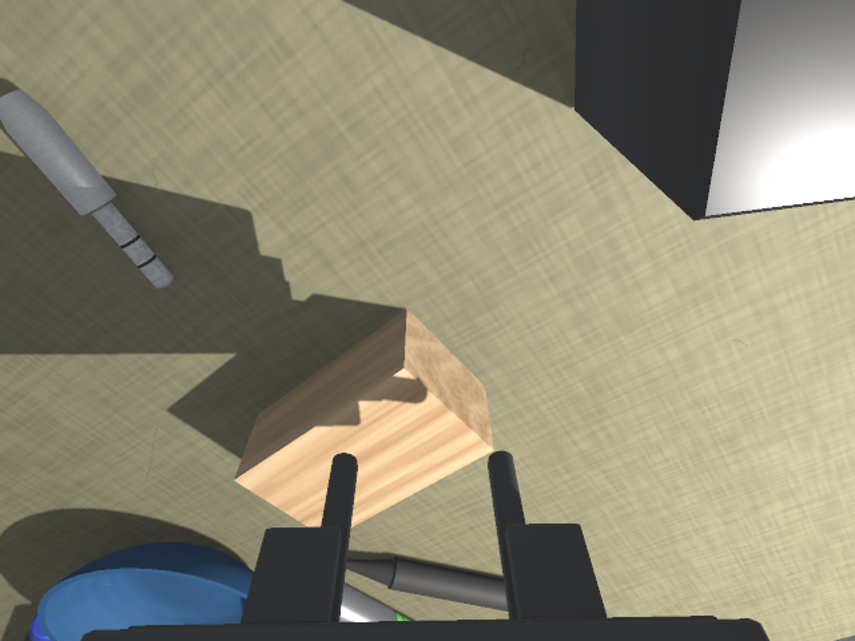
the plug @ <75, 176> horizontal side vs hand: Left.
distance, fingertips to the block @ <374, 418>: 30mm.
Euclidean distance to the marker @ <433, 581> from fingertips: 149mm.
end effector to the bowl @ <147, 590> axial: 55mm.
